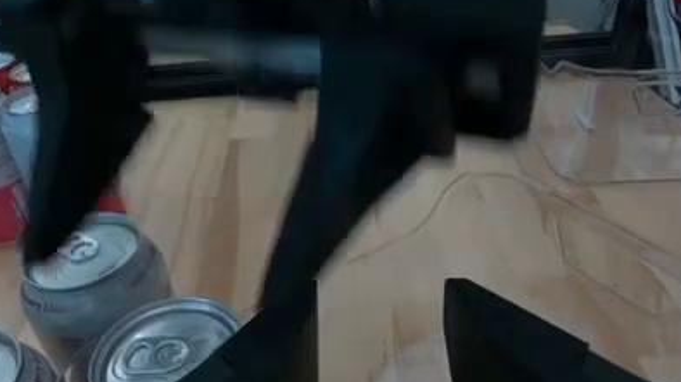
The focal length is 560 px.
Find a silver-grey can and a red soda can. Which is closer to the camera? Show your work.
Silver-grey can: pixel (102, 279), depth ≈ 25.2 cm
Red soda can: pixel (21, 108), depth ≈ 39.0 cm
Comparison: 25.2 < 39.0
Closer: silver-grey can
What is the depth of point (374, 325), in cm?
36.9
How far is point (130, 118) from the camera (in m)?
0.210
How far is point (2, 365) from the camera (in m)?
0.204
